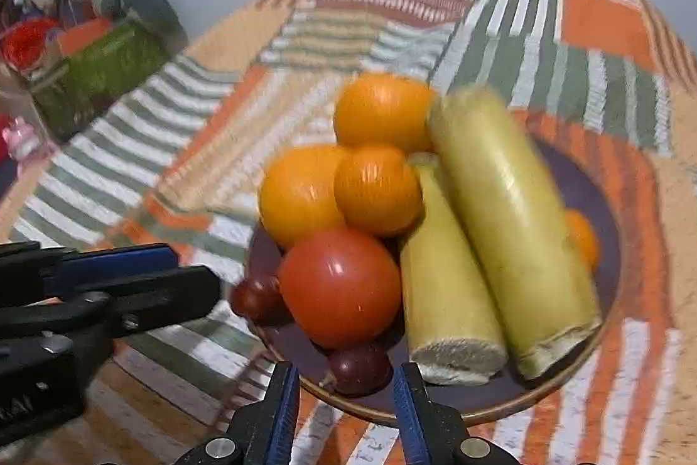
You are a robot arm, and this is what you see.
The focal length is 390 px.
The horizontal direction the dark round plate at (505, 393) must move in the image to reach the dark red grape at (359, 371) is left.
If the red tomato at (338, 277) were picked up and set down at the dark round plate at (505, 393), it would have traveled across the image to the right.
The dark red grape is the target; the vertical direction the red tomato at (338, 277) needs to travel in the image is down.
Along the image's vertical axis, the dark round plate at (505, 393) is displaced from the red tomato at (338, 277) in this direction: down.
